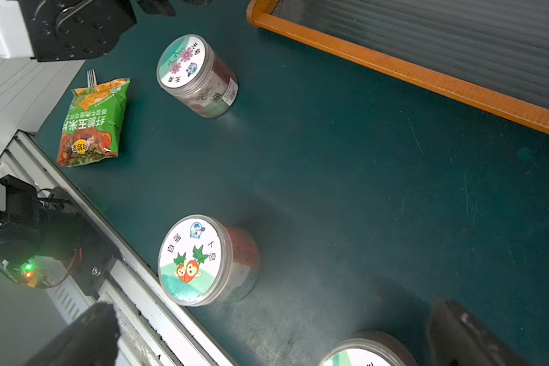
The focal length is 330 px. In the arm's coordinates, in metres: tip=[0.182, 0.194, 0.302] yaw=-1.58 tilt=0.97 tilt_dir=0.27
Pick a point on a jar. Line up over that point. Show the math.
Jar: at (196, 75)
Going straight down, the gripper lands at: (376, 313)
Error right in the image ≈ -0.185 m
Error up in the image ≈ 0.257 m
Image right, in the arm's axes = (cos(yaw), sin(yaw)) = (cos(-1.58), sin(-1.58)) = (-0.009, -1.000)
Image up, in the arm's axes = (-sin(yaw), cos(yaw)) = (1.000, -0.009)
Move = error right × image right + error up × image up = -0.185 × (-0.009, -1.000) + 0.257 × (1.000, -0.009) = (0.259, 0.183) m
Target = tip + move = (0.182, 0.194) + (0.259, 0.183) = (0.441, 0.377) m
Distance to move = √(0.259² + 0.183²) = 0.317 m
Lined up before moving (within 0.02 m)? 0.317 ≥ 0.02, so no
